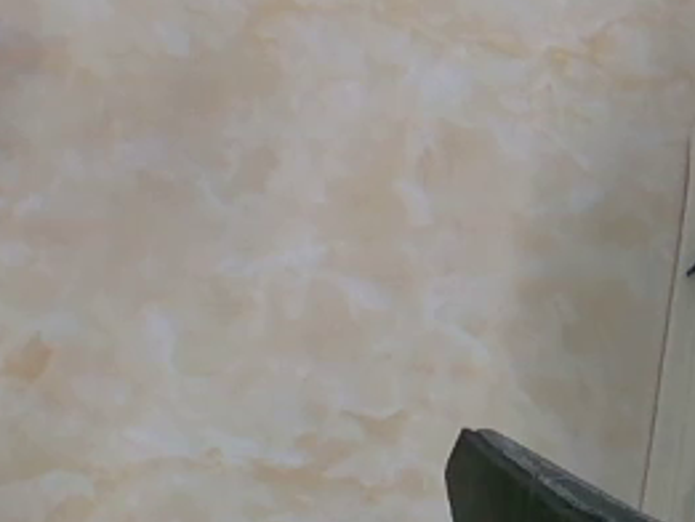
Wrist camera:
Which of these two is further from the camera: the surface at x=105, y=406, the surface at x=408, y=299? surface at x=408, y=299
Guess how far the surface at x=102, y=408 is from the lens. In centimetres, please. 38.2
Which is nearest the camera out of the surface at x=67, y=323 and the surface at x=533, y=515? surface at x=533, y=515
How far from the camera would you say the surface at x=584, y=118 is, in centimetres? 53.5
